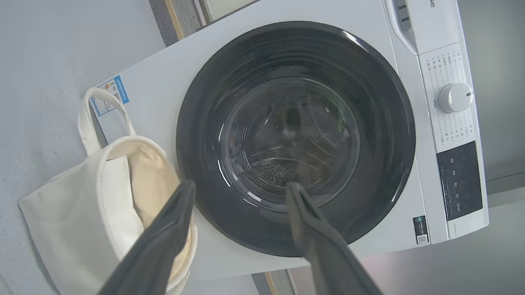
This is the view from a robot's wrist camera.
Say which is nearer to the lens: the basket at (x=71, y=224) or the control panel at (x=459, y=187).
basket
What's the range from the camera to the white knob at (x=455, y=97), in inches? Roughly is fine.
16
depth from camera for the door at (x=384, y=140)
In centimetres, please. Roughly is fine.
43
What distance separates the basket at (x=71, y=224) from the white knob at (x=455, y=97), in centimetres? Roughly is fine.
71
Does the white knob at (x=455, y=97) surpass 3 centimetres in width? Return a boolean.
true
